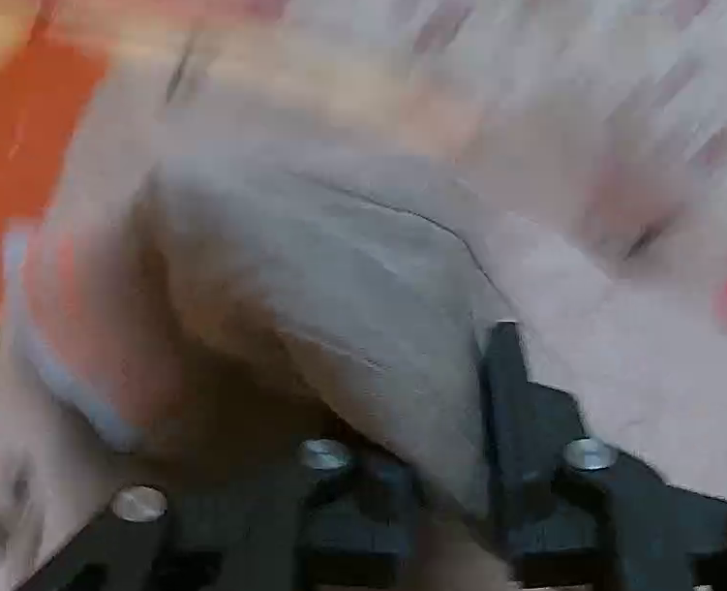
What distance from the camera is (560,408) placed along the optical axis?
0.098 meters

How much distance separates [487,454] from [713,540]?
0.041 m

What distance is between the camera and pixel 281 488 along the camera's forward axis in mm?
81

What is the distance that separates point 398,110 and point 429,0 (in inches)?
2.45

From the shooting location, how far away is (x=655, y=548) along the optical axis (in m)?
0.062

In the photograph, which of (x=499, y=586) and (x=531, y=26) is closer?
(x=499, y=586)

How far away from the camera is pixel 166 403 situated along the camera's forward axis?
14.9 centimetres

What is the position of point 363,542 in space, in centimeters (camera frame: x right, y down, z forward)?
(-0.1, 3.3, 7.4)

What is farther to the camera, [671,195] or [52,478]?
[671,195]

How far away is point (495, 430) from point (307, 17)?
0.865 ft

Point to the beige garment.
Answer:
(345, 283)

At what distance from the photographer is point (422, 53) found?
11.81 inches

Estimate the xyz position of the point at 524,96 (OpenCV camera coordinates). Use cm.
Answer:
(8.8, -11.0, 30.9)

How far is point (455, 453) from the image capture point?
0.315 ft

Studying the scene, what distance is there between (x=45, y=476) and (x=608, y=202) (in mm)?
294

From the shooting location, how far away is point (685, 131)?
12.22 inches

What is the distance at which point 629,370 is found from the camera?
207 millimetres

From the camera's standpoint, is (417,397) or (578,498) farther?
(417,397)
